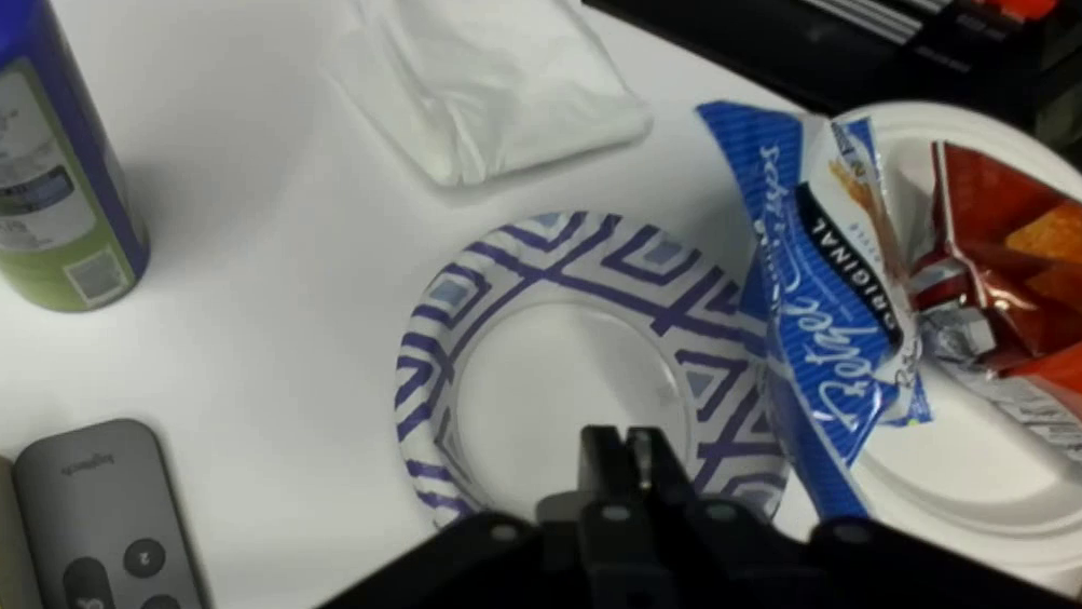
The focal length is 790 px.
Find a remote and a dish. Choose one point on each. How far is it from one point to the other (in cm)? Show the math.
Remote: pixel (104, 583), depth ≈ 25.8 cm
Dish: pixel (556, 378), depth ≈ 31.6 cm
Offset across the image ≈ 16.7 cm
Depth offset = 31.6 - 25.8 = 5.8 cm
Straight-line distance = √(offset across the image² + depth offset²) = √(16.7² + 5.8²) = 17.7 cm
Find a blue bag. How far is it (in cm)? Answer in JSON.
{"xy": [825, 313], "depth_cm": 25.7}
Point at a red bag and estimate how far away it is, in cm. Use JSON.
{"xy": [1041, 270], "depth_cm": 32.0}
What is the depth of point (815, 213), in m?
0.27
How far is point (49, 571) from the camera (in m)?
0.26
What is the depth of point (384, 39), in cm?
33.2
